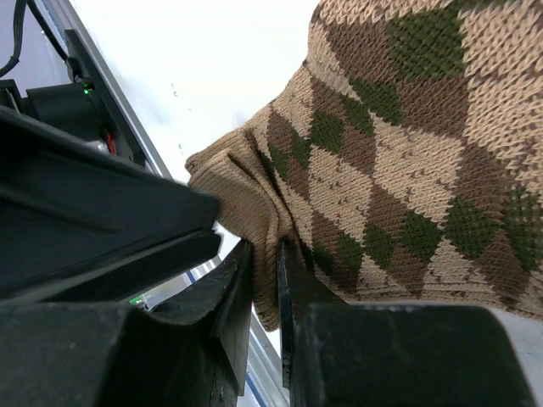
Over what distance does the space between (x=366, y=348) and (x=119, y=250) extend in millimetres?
100

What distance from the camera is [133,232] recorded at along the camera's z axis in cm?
11.4

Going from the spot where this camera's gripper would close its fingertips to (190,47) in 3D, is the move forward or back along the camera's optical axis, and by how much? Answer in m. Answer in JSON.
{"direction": "forward", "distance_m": 0.022}

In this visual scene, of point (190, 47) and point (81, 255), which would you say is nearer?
point (81, 255)

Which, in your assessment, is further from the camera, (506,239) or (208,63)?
(208,63)

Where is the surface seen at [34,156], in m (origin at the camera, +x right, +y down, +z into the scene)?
(-0.084, -0.016, 0.114)

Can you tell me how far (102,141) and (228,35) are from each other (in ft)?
0.947

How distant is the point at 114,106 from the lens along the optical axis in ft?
1.087

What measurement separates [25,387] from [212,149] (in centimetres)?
11.9

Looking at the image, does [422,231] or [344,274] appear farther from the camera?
[344,274]

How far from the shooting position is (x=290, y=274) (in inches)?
3.86

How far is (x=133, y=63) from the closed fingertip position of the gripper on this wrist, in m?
0.192

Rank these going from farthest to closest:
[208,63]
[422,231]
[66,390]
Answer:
[208,63]
[422,231]
[66,390]

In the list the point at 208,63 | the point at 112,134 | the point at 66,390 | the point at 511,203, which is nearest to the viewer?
the point at 66,390

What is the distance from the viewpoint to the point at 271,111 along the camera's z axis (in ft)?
0.397

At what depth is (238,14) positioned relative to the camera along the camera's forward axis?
0.425 feet

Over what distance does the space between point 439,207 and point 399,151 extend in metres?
0.018

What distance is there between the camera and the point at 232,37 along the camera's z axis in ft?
0.454

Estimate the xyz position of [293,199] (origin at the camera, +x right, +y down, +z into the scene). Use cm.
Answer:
(0.6, -0.1, 12.7)

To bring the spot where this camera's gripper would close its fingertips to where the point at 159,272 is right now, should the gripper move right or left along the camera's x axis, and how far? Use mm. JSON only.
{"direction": "left", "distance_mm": 39}

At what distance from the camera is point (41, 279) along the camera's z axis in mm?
102

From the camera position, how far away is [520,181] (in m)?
0.069

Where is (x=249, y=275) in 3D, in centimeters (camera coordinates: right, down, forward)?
(-1.0, 2.6, 11.9)

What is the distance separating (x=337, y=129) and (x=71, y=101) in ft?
1.090

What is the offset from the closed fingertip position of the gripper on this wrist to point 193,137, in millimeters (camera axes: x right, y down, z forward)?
(-47, -58, 58)

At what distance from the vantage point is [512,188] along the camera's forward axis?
0.230 ft
